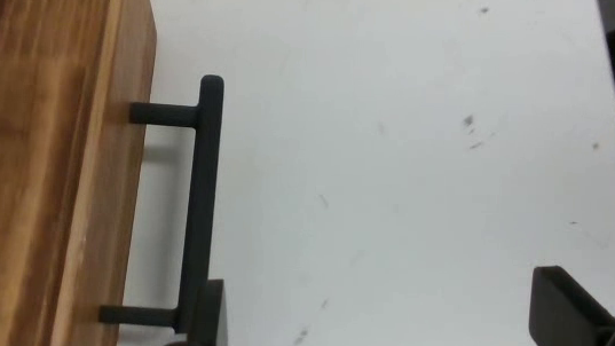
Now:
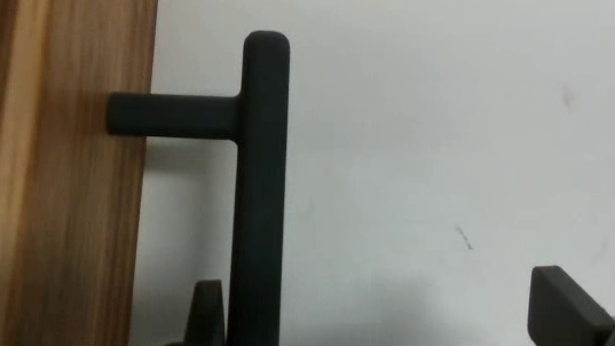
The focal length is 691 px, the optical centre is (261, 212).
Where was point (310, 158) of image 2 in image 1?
[238, 155]
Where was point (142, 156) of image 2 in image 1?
[141, 149]
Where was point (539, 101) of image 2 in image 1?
[365, 129]
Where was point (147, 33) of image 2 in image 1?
[147, 82]
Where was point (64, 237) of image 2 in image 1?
[112, 157]
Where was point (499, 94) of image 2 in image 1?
[344, 125]
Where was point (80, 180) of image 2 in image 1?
[119, 135]
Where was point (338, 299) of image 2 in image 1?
[250, 230]
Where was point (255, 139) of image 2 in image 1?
[206, 124]
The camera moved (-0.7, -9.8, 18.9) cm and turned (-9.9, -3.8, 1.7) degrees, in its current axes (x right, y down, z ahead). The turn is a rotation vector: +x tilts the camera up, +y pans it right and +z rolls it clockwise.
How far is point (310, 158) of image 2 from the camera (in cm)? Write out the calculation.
Match in image 1: (238, 155)
Lens distortion: small
Without the rotation = (238, 155) rotated by (9.9, 3.8, -1.7) degrees = (280, 32)
Parallax in y = 32 − 158 = -126 px
Pixels from centre = 32 − 212 = -180 px
Depth = (focal length × move down − pixels from centre × move ahead) / parallax = (691 × (-9.8) − (-180) × 18.9) / (-126) = (-6771.8 − (-3402)) / (-126) = -3369.8 / (-126) = 26.7 cm
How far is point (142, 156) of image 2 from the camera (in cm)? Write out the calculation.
Match in image 1: (141, 149)
Lens distortion: small
Without the rotation = (141, 149) rotated by (9.9, 3.8, -1.7) degrees = (181, 30)
Parallax in y = 30 − 156 = -126 px
Pixels from centre = 30 − 212 = -182 px
Depth = (focal length × move down − pixels from centre × move ahead) / parallax = (691 × (-9.8) − (-182) × 18.9) / (-126) = (-6771.8 − (-3439.8)) / (-126) = -3332 / (-126) = 26.4 cm
